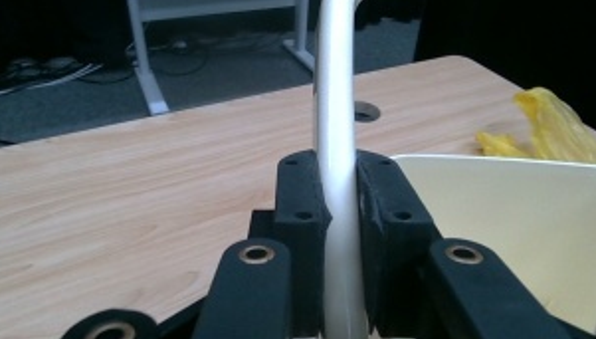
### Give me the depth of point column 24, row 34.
177.4 cm

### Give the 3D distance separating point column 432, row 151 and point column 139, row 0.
156.1 cm

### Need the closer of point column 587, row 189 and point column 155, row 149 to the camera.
point column 587, row 189

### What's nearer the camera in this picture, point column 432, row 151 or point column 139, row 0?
point column 432, row 151

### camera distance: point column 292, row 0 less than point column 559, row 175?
no

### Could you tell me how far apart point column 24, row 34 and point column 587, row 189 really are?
210.1 cm

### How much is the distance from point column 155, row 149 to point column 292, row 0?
164.8 cm

